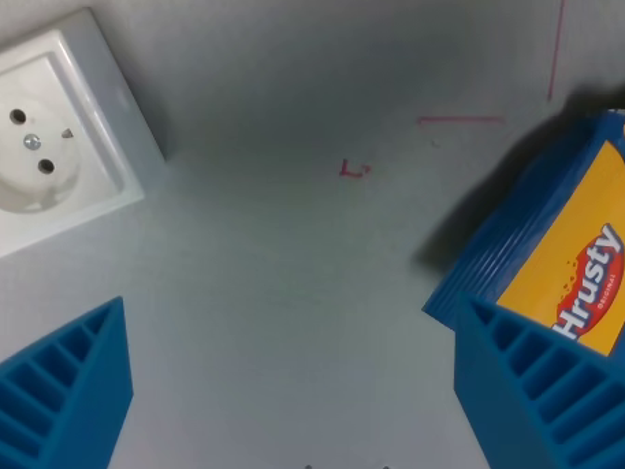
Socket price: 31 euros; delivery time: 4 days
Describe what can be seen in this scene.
A grey surface with a few red marks is seen from above, between two blue ridged gripper fingers. A white power socket sits at the upper left, and a blue and yellow package lies at the right, partly out of view.
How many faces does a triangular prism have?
Five faces.
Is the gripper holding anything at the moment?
No, the space between the gripper's fingers is empty.
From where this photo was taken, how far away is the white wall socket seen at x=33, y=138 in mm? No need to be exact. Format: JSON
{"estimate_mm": 297}
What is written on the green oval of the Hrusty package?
The oval is red, not green; it says Hrusty Original.
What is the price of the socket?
The socket costs 31 euros.
